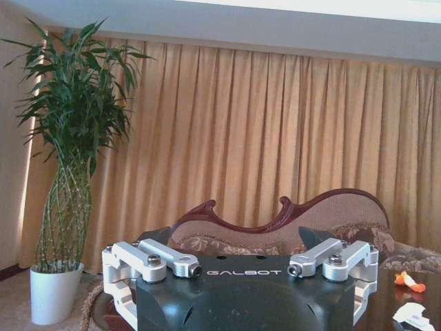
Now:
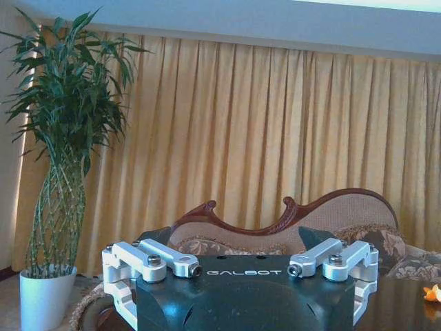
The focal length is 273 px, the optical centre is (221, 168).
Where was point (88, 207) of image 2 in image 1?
[94, 207]
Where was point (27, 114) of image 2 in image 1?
[37, 118]
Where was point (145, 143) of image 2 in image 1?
[148, 145]
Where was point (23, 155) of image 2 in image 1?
[32, 157]
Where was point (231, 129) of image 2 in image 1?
[231, 131]
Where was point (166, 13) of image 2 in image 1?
[168, 21]
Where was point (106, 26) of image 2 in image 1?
[110, 33]
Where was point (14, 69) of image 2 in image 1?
[25, 76]
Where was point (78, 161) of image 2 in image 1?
[85, 162]
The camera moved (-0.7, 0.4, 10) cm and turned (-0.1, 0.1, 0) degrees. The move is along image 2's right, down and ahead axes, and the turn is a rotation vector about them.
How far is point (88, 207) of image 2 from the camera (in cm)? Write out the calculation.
In image 1: (94, 207)
Lens distortion: small
With the camera's turn undone = (94, 207) rotated by (0.1, -0.1, 0) degrees = (93, 207)
Shift in x = 93 - 88 = 5 px, too small to triangulate
Depth ~ 243.6 cm
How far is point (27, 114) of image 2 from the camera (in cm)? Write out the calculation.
In image 1: (37, 118)
Lens distortion: small
With the camera's turn undone = (37, 118) rotated by (0.1, -0.1, 0) degrees = (36, 117)
Shift in x = 36 - 27 = 9 px, too small to triangulate
Depth ~ 249.8 cm
